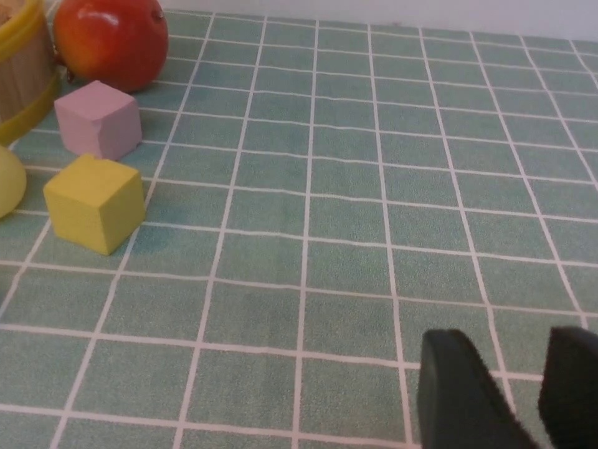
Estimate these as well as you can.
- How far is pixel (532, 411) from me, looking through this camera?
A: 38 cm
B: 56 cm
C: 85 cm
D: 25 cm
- D
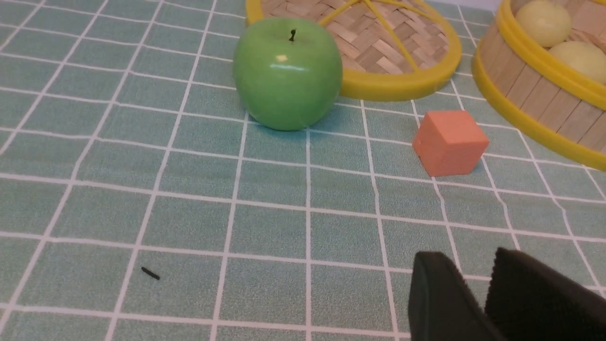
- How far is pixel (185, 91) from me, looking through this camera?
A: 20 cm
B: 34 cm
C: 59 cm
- B
